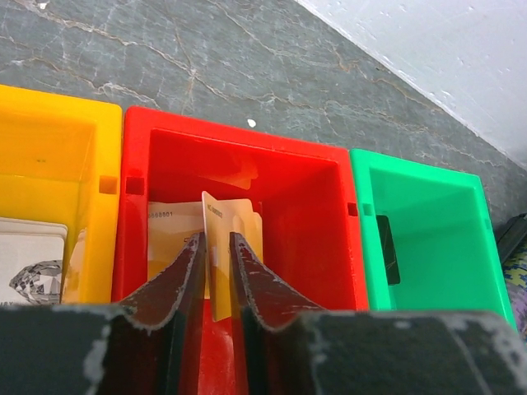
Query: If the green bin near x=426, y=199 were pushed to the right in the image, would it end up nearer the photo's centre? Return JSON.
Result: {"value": "no"}
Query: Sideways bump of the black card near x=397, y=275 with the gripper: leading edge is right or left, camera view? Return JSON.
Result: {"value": "right"}
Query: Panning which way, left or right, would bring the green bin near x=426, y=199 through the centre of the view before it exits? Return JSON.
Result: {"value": "right"}
